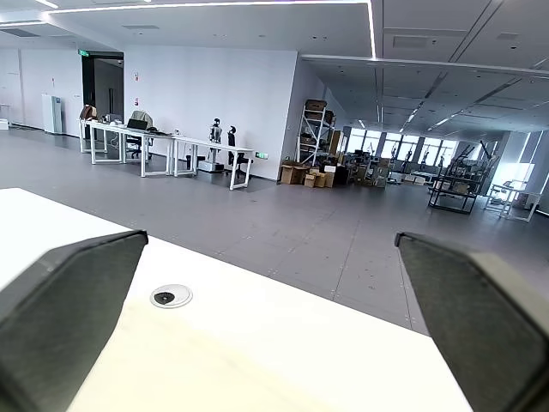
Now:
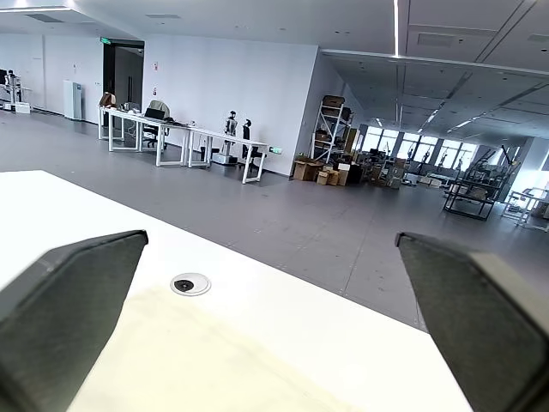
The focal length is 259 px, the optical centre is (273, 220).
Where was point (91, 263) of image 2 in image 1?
on the gripper
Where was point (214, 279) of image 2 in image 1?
[196, 289]
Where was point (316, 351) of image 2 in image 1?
[299, 355]
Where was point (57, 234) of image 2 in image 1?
[34, 253]
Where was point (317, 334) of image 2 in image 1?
[300, 338]
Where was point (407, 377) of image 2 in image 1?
[388, 375]
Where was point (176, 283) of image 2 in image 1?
[156, 296]
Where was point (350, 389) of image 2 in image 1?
[332, 391]
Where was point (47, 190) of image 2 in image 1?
[24, 209]
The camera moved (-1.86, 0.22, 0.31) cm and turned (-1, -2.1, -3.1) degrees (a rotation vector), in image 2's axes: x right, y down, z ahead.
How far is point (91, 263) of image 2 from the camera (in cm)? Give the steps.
Match in image 1: it moves with the camera, so can't triangulate
Depth by eye ≈ 6.7 cm
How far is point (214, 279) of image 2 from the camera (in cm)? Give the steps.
Match in image 1: (196, 289)
Lens distortion: small
Corrected for the turn = (196, 289) rotated by (1, 2.1, 3.1) degrees = (203, 280)
Parallax in x = 203 − 214 = -11 px
Pixels from centre = 203 − 273 = -70 px
Depth = (focal length × move right − pixels from centre × move ahead) / parallax = (259 × (-1.86) − (-70) × 0.31) / (-11) = (-481.74 − (-21.7)) / (-11) = -460.04 / (-11) = 41.8 cm
